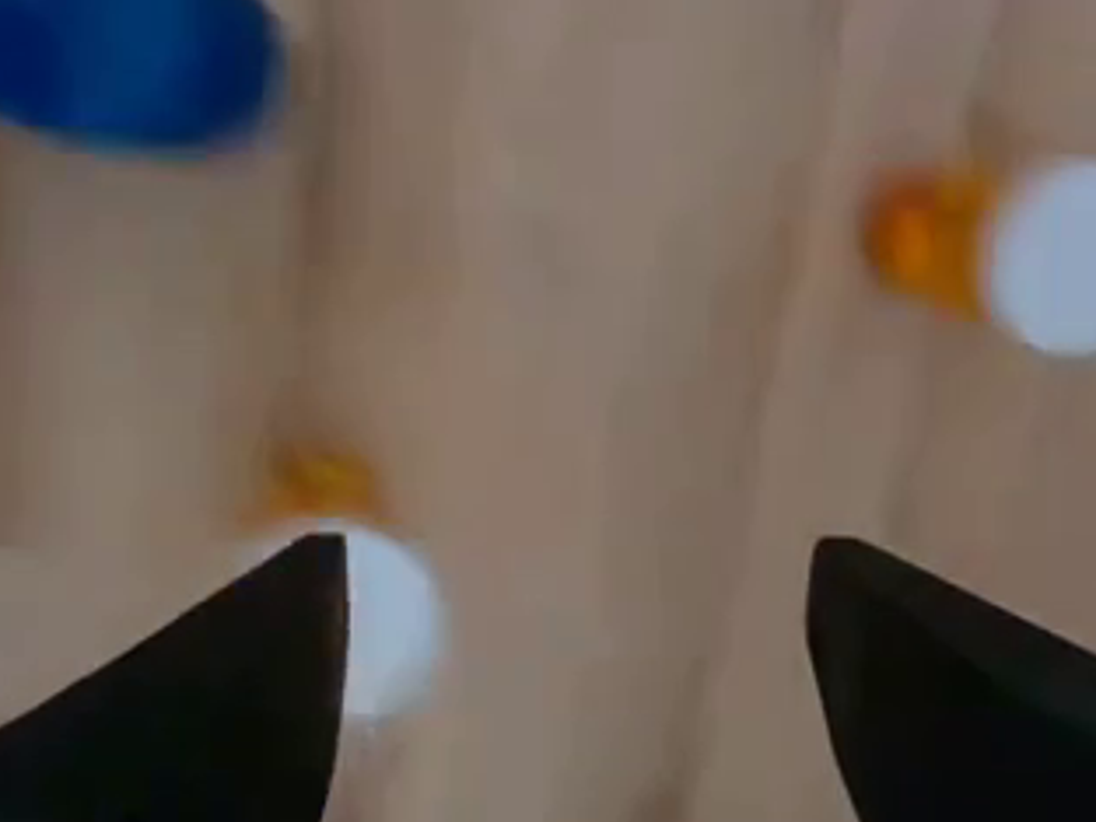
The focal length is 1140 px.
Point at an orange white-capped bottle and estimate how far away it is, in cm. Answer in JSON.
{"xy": [1027, 246], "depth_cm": 25.9}
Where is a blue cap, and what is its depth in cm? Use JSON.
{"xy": [78, 22], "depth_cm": 18.2}
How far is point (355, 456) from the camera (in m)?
0.30
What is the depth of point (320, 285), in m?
0.29
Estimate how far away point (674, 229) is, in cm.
30.9
